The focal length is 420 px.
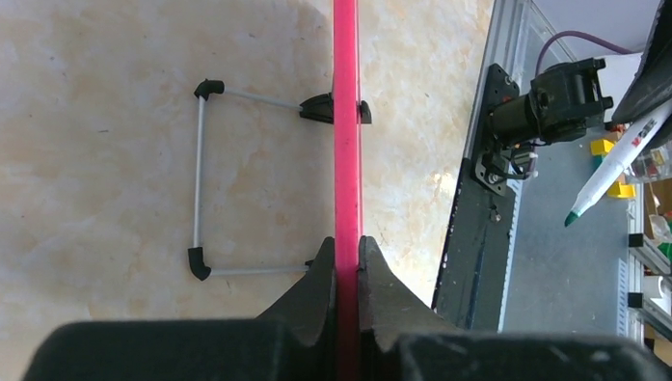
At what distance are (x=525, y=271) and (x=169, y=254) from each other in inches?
19.00

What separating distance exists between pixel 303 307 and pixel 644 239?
96.6cm

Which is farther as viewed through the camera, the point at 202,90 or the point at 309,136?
the point at 309,136

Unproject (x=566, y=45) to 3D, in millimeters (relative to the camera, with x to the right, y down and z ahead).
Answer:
(447, -281, 788)

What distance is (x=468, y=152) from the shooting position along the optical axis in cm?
54.9

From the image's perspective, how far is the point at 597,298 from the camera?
69.7 centimetres

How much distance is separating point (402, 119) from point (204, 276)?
28.6 centimetres

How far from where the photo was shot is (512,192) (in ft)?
1.944

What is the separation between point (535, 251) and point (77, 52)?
23.55 inches

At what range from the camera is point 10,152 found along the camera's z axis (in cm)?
26.6

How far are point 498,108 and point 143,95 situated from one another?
1.472 ft

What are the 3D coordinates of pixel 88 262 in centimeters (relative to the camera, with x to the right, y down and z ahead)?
(-16.4, 4.8, 28.0)

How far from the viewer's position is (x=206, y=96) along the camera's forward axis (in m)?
0.347

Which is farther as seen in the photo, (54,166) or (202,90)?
(202,90)

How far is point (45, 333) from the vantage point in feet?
0.855

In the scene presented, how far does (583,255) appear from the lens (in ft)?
2.280

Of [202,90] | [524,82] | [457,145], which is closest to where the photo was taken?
[202,90]

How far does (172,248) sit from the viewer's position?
1.027 ft

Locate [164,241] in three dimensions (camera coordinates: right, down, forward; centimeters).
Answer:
(-12.6, 3.8, 31.0)

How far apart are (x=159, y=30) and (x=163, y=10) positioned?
19 millimetres

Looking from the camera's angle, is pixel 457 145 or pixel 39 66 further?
pixel 457 145

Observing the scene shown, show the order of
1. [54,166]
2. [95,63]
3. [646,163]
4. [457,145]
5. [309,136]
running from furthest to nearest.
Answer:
[646,163] → [457,145] → [309,136] → [95,63] → [54,166]

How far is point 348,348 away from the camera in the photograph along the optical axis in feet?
0.337
